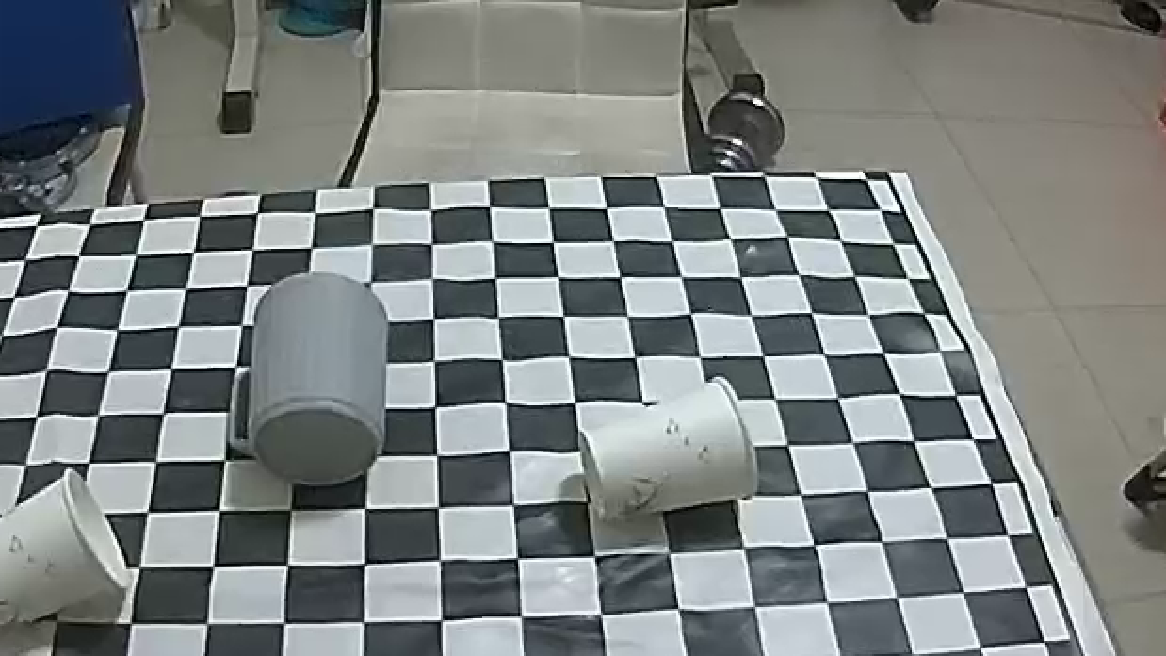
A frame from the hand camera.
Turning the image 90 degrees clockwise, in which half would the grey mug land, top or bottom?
Top

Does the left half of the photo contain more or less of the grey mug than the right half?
More

